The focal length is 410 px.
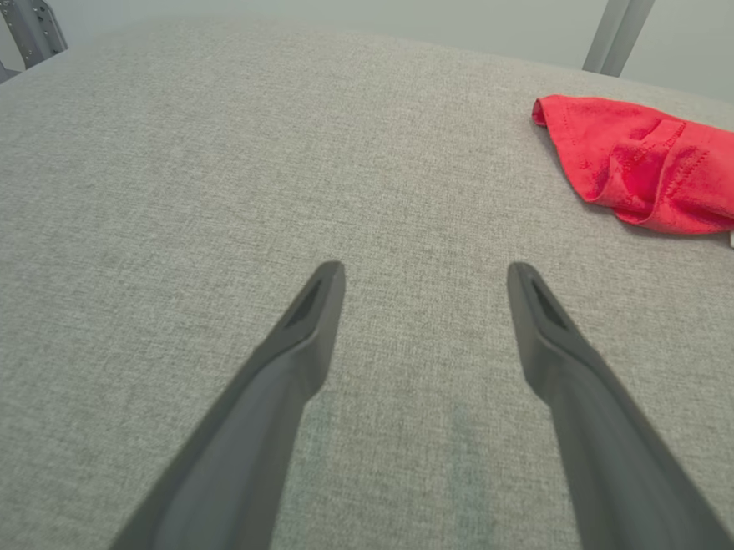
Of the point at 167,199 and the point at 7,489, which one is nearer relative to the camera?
the point at 7,489

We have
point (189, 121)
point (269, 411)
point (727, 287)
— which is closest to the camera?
point (269, 411)

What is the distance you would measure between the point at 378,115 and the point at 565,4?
477 mm

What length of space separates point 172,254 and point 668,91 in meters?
0.40

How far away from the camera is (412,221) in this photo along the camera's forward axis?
18.6cm

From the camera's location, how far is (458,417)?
0.446ft

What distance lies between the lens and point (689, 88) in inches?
22.00

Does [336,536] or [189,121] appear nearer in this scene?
[336,536]

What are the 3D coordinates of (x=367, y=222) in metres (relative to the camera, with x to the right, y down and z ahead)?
(0.000, -0.024, 0.184)

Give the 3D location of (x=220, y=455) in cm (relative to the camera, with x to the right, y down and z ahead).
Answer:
(-2.2, 2.7, 6.6)

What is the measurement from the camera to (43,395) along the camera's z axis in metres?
0.14

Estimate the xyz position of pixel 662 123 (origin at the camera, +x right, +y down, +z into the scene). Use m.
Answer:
(0.181, -0.093, 0.226)

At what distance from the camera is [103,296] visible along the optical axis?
16.0 cm

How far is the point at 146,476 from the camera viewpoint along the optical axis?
126 millimetres

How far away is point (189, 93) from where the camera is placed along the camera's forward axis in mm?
250

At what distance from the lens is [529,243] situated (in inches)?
7.09

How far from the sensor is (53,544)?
11.7cm

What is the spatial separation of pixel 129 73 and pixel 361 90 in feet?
0.48

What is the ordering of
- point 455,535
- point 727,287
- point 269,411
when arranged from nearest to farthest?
point 269,411
point 455,535
point 727,287

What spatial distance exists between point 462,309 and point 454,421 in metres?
0.04

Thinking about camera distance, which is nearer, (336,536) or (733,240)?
(336,536)

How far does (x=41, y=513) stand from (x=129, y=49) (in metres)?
0.29

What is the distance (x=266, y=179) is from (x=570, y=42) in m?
0.57
